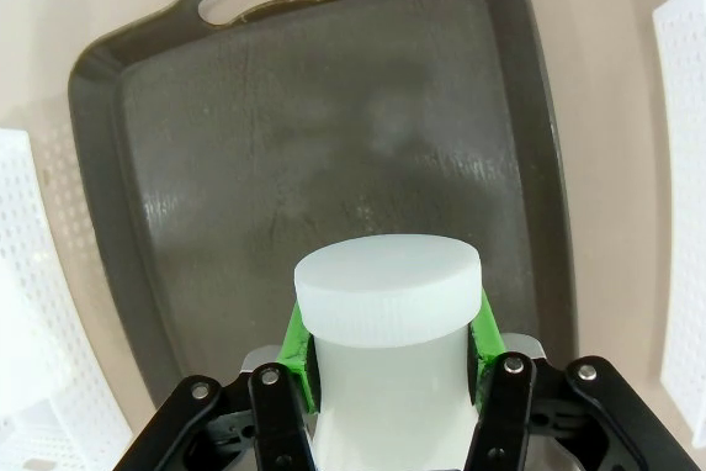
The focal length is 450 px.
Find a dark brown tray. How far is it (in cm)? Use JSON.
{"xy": [360, 137], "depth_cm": 24.9}
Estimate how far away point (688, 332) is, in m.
0.242
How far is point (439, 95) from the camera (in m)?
0.243
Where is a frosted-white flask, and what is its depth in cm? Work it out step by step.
Pixel: (387, 280)
Endpoints: (318, 361), (466, 350)
Size in pixels = sqrt((466 - 318)**2 + (361 - 350)**2) = 148 px
Real size ~ 4.2 cm
Distance = focal length * real size / size in pixels = 450 * 4.2 / 148 = 12.8 cm
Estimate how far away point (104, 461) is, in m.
0.248
